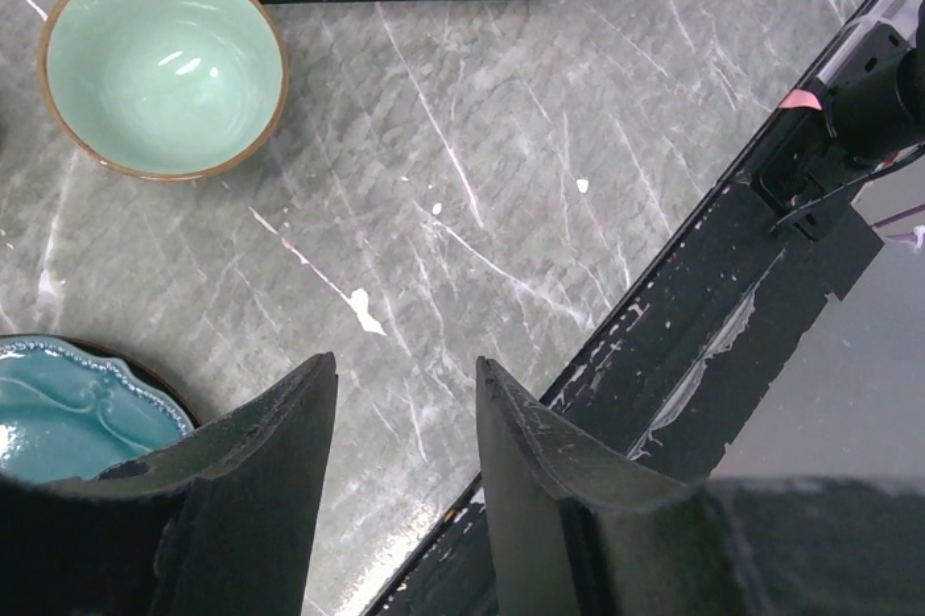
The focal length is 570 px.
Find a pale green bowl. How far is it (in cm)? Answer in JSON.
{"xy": [162, 52], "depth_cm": 32.1}
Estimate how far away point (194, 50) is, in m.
0.326
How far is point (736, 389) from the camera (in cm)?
39.5
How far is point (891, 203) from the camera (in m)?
0.445
